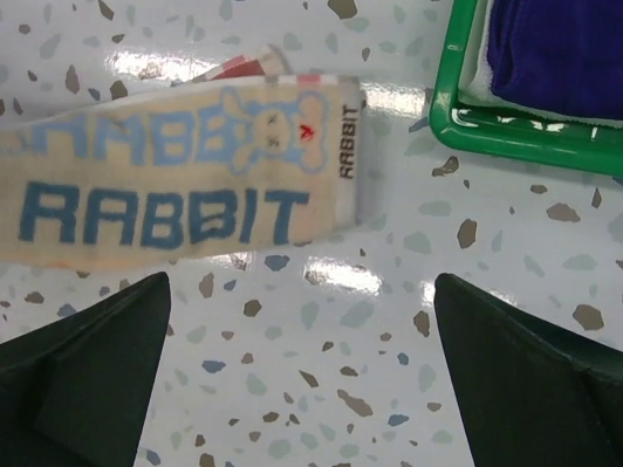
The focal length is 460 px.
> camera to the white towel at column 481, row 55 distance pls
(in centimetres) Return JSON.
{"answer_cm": 25.1}
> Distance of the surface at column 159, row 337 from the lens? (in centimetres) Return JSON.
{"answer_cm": 13.8}
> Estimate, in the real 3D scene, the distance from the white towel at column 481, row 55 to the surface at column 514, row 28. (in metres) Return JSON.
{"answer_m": 0.020}
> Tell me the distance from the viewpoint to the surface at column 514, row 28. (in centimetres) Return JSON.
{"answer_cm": 24.1}
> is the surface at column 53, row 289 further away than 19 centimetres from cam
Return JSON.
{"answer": true}
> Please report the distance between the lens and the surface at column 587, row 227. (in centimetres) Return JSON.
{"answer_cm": 30.1}
